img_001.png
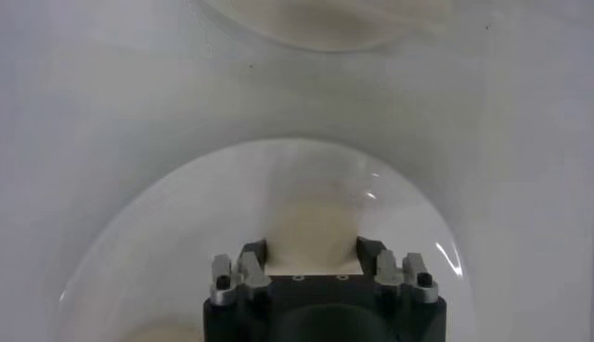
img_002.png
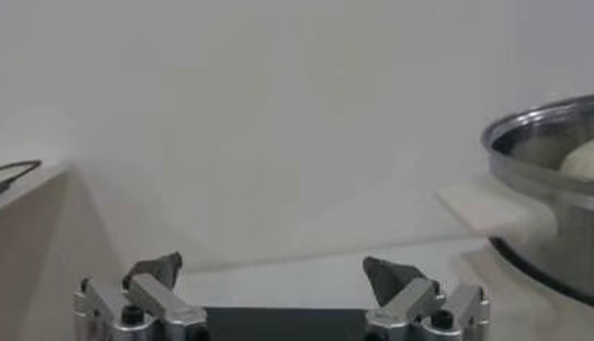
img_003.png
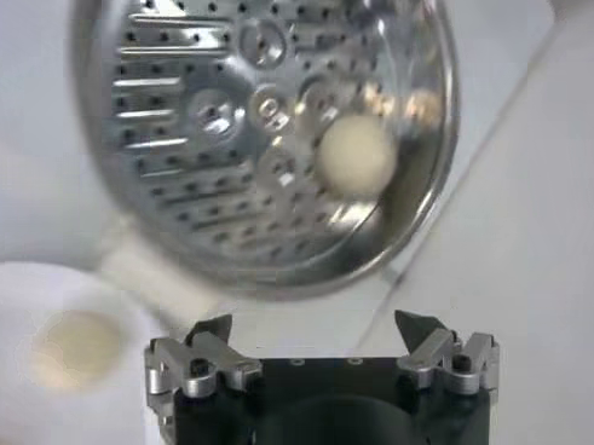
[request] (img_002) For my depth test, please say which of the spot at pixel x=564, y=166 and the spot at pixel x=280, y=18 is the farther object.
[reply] The spot at pixel x=280, y=18 is further away.
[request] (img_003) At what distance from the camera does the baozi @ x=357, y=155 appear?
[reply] Maybe 35.1cm.
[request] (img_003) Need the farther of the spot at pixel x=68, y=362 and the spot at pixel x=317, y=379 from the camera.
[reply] The spot at pixel x=68, y=362 is farther.
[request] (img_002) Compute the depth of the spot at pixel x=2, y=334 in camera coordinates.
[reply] Around 74.8cm.
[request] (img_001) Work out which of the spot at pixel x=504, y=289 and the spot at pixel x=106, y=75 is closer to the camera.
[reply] The nearer one is the spot at pixel x=106, y=75.
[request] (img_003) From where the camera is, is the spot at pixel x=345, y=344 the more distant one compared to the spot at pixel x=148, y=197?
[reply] yes
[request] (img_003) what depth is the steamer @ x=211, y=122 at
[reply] The steamer @ x=211, y=122 sits about 33.0cm away.
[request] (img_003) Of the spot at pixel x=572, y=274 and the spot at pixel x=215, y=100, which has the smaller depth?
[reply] The spot at pixel x=215, y=100 is closest.
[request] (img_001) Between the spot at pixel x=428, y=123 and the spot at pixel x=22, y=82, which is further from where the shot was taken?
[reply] The spot at pixel x=428, y=123 is deeper.
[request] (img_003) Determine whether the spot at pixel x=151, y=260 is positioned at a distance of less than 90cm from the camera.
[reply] yes
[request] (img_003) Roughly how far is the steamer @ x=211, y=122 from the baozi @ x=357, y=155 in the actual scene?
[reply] Straight line: 12.8cm.
